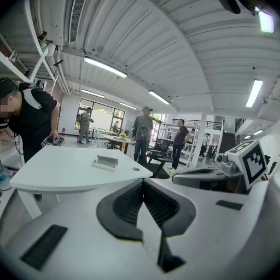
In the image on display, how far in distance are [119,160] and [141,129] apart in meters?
0.780

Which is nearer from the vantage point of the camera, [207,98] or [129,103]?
[207,98]

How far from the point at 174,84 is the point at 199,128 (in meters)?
2.345

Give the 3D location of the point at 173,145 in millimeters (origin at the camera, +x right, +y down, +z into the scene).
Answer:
(1069, 167, 2503)

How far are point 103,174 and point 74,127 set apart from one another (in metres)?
5.763

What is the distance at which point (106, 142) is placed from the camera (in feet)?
14.566

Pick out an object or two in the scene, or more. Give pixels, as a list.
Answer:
- small pale grey glasses case (105, 162)

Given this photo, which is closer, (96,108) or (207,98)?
(207,98)

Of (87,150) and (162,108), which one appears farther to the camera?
(162,108)

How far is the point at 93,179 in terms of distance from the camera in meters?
0.360

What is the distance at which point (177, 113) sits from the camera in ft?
14.588

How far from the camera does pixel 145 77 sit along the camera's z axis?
7.933 feet

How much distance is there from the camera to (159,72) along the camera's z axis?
6.495 ft

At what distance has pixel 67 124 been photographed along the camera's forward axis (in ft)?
13.794

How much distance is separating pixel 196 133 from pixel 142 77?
3.037 meters

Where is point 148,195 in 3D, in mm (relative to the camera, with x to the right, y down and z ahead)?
(10, 69, 92)

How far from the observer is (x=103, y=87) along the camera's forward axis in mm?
3481

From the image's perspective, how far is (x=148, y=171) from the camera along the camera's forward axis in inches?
23.55
